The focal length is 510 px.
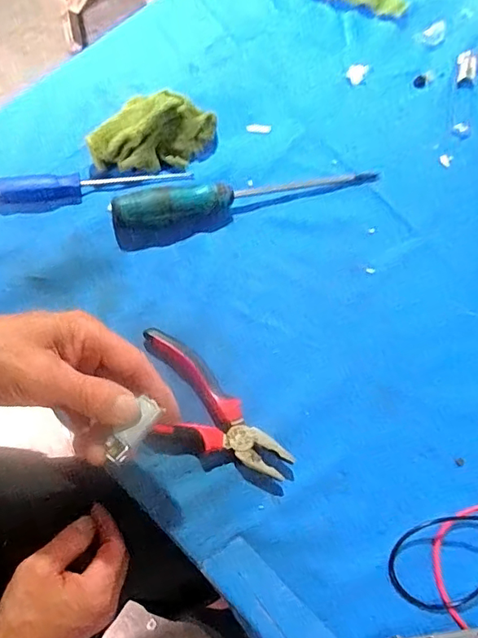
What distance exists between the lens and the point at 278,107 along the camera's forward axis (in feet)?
1.879

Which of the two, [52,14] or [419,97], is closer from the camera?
[419,97]

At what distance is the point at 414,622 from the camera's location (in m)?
0.387

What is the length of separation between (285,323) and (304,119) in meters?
0.209

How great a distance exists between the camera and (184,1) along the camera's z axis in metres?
0.604

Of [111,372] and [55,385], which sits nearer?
[55,385]

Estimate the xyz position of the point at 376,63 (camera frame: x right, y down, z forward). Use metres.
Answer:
(0.121, -0.237, 0.622)

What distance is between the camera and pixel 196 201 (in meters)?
0.490

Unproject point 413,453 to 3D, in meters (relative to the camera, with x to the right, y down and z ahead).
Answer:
(0.139, 0.119, 0.454)

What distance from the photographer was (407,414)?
470 millimetres

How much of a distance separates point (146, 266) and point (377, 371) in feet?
0.729

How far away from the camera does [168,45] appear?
0.580 meters

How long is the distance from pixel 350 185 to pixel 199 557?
0.370m

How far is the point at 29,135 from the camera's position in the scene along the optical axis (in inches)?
19.77

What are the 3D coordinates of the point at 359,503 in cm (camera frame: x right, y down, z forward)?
(9.3, 15.4, 42.0)

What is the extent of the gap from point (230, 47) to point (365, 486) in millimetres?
446

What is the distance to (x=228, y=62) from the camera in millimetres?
583

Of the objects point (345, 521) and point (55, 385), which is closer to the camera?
point (55, 385)

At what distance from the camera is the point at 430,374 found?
0.491m

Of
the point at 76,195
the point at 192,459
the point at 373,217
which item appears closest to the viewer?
the point at 192,459

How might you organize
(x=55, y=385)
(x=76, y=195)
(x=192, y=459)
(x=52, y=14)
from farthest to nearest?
(x=52, y=14), (x=76, y=195), (x=192, y=459), (x=55, y=385)

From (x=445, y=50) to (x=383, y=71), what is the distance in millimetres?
67

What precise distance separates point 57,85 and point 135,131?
0.115 m
